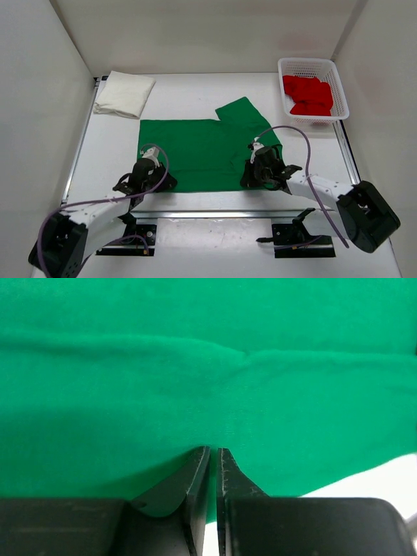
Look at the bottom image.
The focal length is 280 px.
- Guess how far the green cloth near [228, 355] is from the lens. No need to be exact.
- 6 inches.
